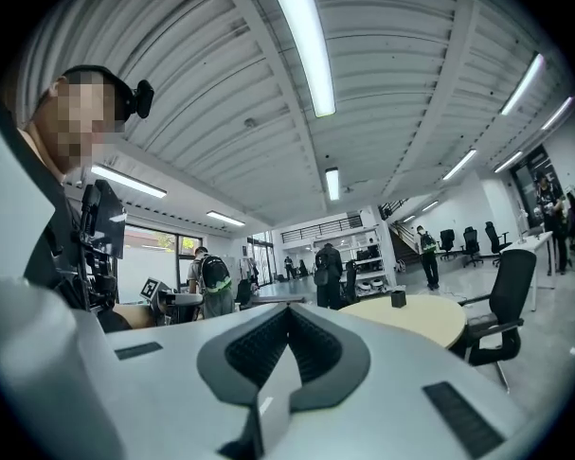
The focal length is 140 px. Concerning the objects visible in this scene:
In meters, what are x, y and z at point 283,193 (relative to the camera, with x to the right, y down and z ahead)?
(-0.087, -0.846, 3.254)

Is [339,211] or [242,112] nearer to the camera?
[242,112]

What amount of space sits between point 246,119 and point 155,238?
3837 millimetres

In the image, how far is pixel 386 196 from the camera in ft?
12.50

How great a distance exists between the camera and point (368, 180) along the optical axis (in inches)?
116.07

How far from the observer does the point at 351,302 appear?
7.060ft

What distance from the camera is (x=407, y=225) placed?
5.32 meters

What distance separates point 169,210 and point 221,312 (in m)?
3.01

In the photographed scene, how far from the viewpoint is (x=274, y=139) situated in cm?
175.2

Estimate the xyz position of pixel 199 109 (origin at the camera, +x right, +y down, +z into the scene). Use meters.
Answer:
(-0.935, -1.289, 1.112)

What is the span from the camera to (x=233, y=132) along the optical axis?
1.52 m

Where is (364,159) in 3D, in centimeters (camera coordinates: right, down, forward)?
(143.9, -133.0, 234.6)

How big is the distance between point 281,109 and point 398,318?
2213 millimetres

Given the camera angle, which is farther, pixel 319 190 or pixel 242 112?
pixel 319 190

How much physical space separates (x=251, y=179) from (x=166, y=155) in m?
1.45

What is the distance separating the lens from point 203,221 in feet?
12.97

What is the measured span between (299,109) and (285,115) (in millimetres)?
290

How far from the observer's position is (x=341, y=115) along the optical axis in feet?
4.78

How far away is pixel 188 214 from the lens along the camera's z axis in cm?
335.2

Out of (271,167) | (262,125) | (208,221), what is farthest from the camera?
(208,221)

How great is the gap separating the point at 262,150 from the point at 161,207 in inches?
111.29

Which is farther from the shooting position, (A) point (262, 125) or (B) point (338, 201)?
(B) point (338, 201)

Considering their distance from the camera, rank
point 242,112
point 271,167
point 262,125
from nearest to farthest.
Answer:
1. point 242,112
2. point 262,125
3. point 271,167
